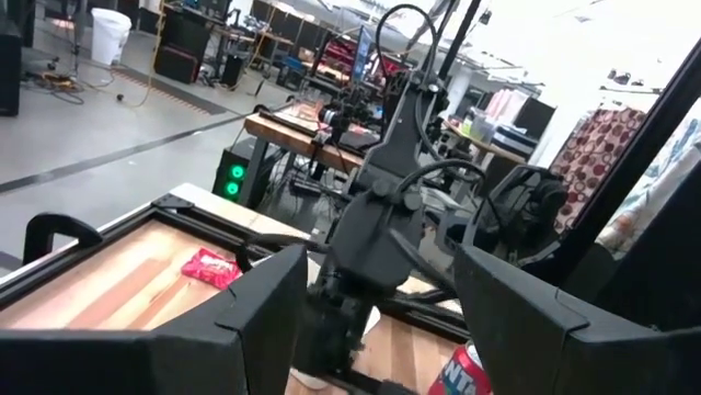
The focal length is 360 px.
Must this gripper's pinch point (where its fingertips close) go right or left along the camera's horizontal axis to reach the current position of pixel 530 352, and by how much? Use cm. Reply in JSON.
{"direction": "right", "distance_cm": 2.5}

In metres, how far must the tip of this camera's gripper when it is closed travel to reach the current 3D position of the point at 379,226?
0.179

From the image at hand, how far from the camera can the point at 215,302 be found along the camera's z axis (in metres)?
0.068

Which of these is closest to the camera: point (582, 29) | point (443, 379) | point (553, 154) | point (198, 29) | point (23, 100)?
point (443, 379)

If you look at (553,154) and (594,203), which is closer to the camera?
(594,203)

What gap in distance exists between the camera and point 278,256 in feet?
0.306

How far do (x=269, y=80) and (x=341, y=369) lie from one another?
20.033 ft

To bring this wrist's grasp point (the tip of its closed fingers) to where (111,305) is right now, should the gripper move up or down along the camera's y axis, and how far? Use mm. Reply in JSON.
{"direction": "down", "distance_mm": 122}

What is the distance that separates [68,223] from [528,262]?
29.46 inches

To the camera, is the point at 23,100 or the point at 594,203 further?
the point at 23,100

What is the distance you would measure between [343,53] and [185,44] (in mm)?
2814

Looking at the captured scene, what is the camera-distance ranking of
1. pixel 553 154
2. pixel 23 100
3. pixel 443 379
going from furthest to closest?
pixel 553 154 → pixel 23 100 → pixel 443 379

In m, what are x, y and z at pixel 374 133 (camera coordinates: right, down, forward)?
(0.125, -0.393, 2.083)

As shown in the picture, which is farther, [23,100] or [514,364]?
[23,100]

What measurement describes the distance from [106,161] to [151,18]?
3.938m

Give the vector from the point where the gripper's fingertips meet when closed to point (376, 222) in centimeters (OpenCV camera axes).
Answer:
(0.9, -0.2, 18.0)

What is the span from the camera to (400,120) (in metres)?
0.394

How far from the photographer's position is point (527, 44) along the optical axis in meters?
4.490

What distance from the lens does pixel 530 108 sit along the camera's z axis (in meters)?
4.013

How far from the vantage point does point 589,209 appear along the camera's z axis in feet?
1.905

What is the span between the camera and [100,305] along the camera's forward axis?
46.7 cm

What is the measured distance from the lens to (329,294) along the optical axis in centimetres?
29.4

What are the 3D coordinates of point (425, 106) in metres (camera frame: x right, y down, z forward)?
(0.086, -0.110, 0.418)

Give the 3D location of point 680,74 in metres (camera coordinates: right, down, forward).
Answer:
(0.470, -0.181, 0.504)

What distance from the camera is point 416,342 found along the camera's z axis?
65.2 cm

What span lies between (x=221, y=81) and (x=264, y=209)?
158.67 inches

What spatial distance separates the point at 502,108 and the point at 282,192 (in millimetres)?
2876
